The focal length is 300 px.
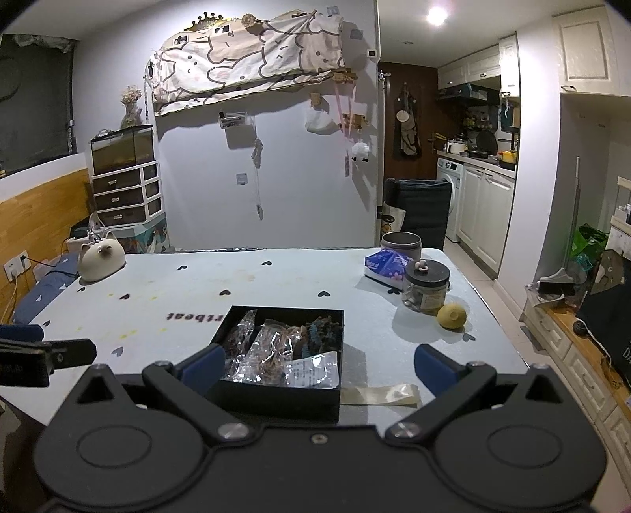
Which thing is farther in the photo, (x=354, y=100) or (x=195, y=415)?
(x=354, y=100)

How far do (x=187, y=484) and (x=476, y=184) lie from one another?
2.709 metres

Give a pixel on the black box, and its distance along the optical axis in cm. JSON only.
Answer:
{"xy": [276, 398], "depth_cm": 34.4}

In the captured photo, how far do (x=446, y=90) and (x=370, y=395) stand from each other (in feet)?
11.057

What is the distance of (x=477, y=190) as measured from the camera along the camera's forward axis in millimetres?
2224

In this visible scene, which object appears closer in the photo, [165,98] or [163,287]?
[163,287]

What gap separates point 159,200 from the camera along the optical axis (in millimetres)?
1372

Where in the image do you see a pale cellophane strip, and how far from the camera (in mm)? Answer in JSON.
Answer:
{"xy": [378, 394], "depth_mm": 396}

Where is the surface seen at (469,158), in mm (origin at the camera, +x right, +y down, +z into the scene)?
(1345, -1040, 2269)

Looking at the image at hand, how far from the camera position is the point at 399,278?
641mm

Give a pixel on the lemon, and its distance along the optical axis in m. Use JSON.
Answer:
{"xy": [451, 315], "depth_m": 0.513}

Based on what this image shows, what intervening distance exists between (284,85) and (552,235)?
5.503ft

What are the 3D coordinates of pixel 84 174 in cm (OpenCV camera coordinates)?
(-142.4, -59.8, 126.6)

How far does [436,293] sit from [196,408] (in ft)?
1.818

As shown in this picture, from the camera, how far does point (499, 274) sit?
1.933 meters

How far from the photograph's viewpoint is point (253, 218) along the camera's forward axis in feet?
4.769

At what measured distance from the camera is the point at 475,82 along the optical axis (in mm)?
2027

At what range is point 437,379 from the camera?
4.44 inches

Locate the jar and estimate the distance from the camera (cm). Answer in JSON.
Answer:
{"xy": [426, 286], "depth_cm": 55.1}

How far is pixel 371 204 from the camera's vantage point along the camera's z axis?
1.413m
